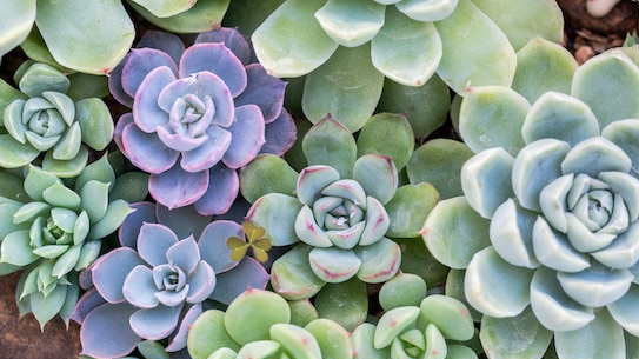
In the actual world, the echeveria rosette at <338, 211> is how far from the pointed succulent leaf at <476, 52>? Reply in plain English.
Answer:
Between the echeveria rosette at <338, 211> and the pointed succulent leaf at <476, 52>, the distance is 8.2 centimetres.
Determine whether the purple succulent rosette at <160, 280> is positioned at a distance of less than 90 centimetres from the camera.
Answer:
Yep.
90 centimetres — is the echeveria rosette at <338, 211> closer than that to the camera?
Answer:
Yep.
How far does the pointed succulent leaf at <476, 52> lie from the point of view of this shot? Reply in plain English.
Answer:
Seen from the camera, the pointed succulent leaf at <476, 52> lies at a depth of 45.3 centimetres.
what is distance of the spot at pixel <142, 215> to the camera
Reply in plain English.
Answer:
The spot at pixel <142, 215> appears at a camera distance of 45.5 centimetres.
